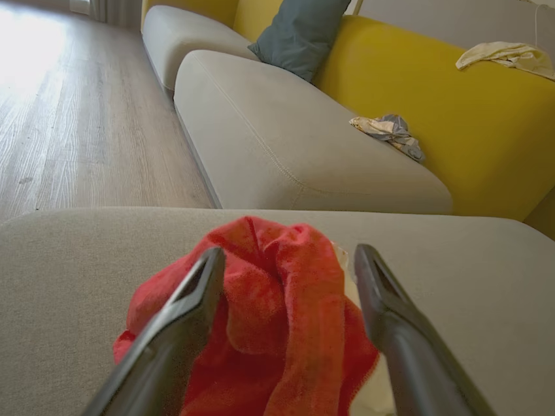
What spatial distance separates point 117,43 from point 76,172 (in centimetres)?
173.2

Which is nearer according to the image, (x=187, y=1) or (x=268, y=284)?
(x=268, y=284)

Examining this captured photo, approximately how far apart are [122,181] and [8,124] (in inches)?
18.70

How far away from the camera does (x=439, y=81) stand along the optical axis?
975 mm

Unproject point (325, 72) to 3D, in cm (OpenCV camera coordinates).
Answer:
(21.0, -58.3, 138.9)

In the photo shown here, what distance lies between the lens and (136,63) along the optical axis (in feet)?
6.555

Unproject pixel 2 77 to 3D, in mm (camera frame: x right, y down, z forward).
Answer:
(-1159, -551, 1352)

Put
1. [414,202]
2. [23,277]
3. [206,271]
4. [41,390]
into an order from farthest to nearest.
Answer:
1. [414,202]
2. [23,277]
3. [41,390]
4. [206,271]

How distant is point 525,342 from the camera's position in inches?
14.77

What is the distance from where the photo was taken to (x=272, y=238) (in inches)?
5.13

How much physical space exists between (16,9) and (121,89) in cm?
154.1

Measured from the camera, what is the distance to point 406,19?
137.1 cm

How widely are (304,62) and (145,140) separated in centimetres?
72.9

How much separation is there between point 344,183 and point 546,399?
0.451 metres

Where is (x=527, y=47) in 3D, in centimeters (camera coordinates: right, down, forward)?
(72.4, -46.5, 89.3)

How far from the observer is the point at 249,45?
5.263 feet

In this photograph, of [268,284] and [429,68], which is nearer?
[268,284]

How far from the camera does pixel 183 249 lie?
1.143ft

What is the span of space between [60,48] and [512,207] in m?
2.313

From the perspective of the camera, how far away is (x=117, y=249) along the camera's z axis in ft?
1.082

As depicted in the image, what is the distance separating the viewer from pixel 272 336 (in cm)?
11.3

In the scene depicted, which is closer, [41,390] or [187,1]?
[41,390]

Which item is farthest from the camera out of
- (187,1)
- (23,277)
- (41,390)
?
(187,1)
